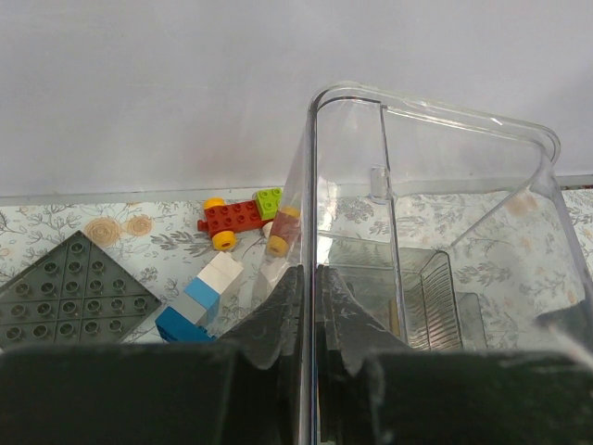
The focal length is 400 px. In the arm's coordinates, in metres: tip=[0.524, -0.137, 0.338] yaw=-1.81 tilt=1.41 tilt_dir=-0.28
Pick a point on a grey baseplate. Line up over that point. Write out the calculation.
Grey baseplate: pixel (66, 290)
Going straight down, the gripper lands at: (240, 394)
Offset right in the picture ≈ -0.192 m
Offset up in the picture ≈ 0.093 m
Picture right, in the arm's axes = (cos(yaw), sin(yaw)) = (cos(-1.81), sin(-1.81)) = (-0.237, -0.972)
Picture up, in the arm's axes = (-sin(yaw), cos(yaw)) = (0.972, -0.237)
Move = offset right × picture right + offset up × picture up = -0.192 × (-0.237, -0.972) + 0.093 × (0.972, -0.237) = (0.136, 0.165) m
Target = tip + move = (0.524, -0.137) + (0.136, 0.165) = (0.660, 0.028) m
Length of the move = √(0.136² + 0.165²) = 0.214 m
Lined up before the move (within 0.02 m)? 0.214 ≥ 0.02, so no
